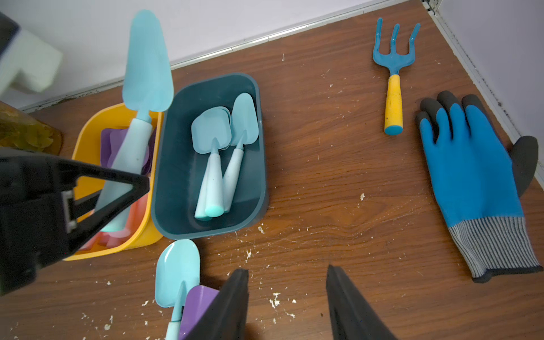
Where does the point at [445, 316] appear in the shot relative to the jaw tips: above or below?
below

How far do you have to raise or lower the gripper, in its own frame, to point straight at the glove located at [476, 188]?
45 millimeters down

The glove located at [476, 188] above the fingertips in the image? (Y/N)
Y

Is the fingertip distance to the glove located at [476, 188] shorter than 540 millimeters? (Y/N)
Y

